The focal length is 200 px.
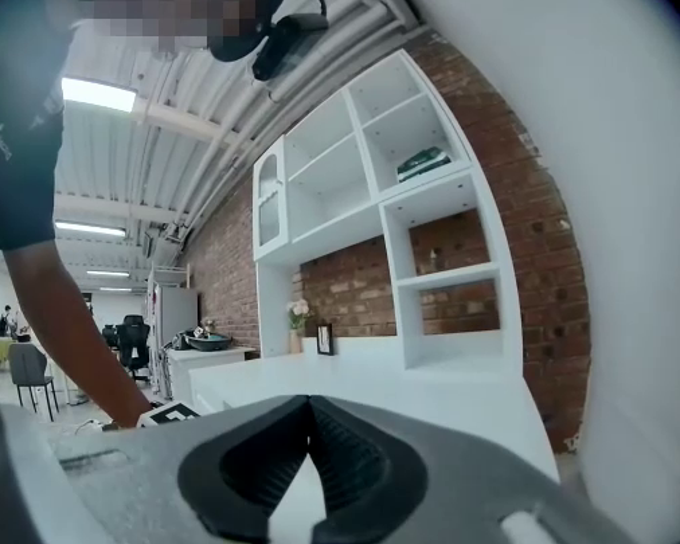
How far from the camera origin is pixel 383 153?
828 mm

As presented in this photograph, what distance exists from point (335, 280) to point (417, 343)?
588mm

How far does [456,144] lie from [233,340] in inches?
87.53

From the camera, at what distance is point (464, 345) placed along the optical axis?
62.5cm

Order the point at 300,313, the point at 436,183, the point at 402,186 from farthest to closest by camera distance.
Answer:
1. the point at 300,313
2. the point at 402,186
3. the point at 436,183

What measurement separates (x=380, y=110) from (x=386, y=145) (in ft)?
1.079

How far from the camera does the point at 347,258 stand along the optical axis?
1083 mm

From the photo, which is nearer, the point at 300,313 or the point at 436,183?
the point at 436,183

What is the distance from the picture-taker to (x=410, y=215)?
699mm

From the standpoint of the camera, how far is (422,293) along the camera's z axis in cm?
83.2

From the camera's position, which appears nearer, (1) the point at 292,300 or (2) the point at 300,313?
(2) the point at 300,313

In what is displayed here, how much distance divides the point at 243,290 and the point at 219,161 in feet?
4.579

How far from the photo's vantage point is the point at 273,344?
1005 millimetres

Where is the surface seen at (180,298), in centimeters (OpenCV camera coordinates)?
(-225.4, 34.8, 234.1)

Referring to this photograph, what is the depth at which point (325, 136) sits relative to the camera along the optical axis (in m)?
1.064

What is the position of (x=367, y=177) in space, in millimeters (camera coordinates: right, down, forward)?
(97, -316, 665)

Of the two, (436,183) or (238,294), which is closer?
(436,183)

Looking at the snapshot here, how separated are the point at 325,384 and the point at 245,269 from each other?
157.5 centimetres

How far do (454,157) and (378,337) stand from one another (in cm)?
79.0

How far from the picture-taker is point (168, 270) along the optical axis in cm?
279.0

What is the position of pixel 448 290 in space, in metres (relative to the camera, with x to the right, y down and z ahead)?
(0.432, 0.068, 0.775)

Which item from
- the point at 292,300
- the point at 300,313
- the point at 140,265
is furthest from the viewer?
the point at 140,265

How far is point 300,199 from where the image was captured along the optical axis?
3.233ft
